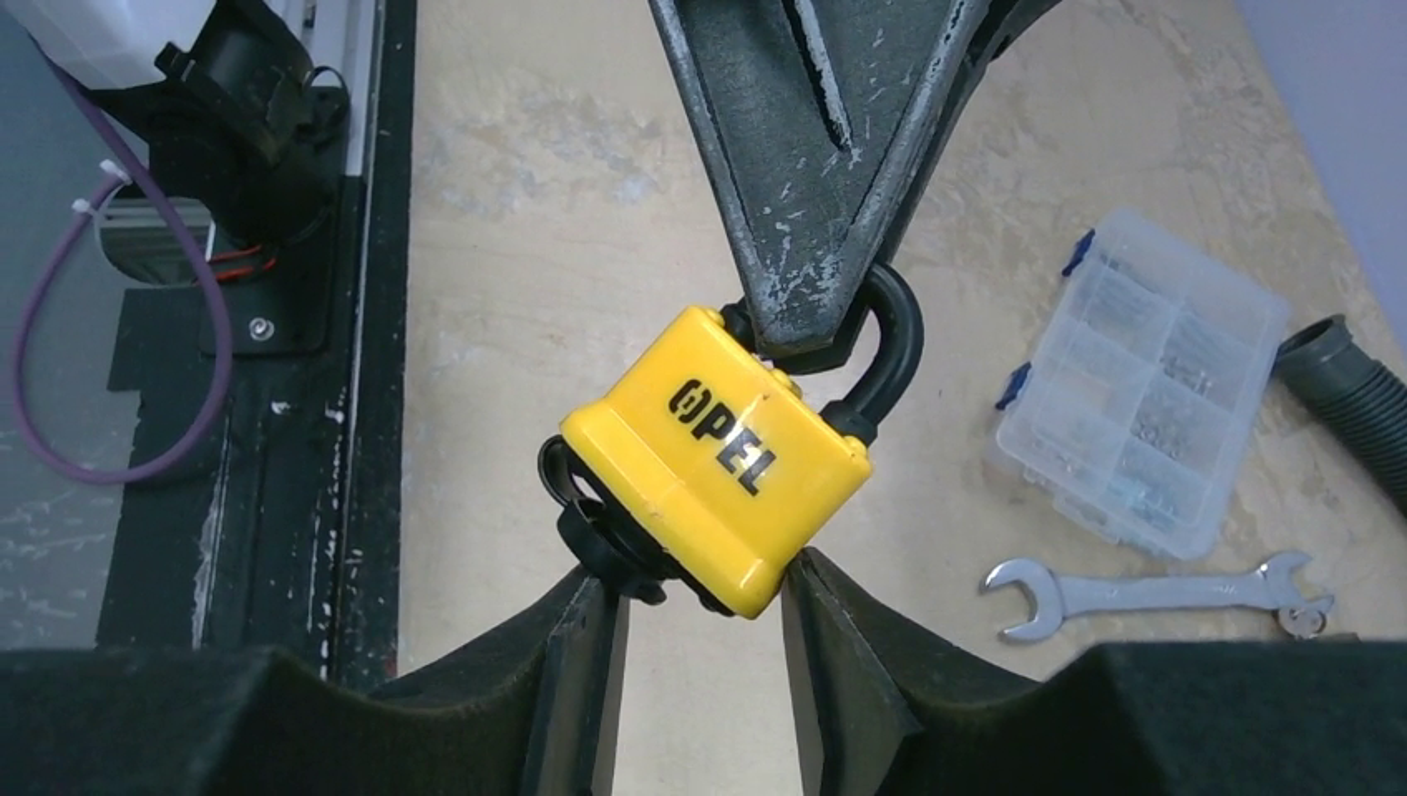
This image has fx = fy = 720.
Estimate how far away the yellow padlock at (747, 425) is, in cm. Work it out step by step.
Physical span ≈ 4.3 cm
Edge pixels: (650, 348), (844, 501)
Apparent span = √((844 - 650)² + (501 - 348)²) = 247 px
Distance from the camera = focal length · physical span / apparent span = 720 · 4.3 / 247 = 12.5 cm
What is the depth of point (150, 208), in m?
0.444
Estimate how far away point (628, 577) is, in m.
0.129
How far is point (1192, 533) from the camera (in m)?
0.415
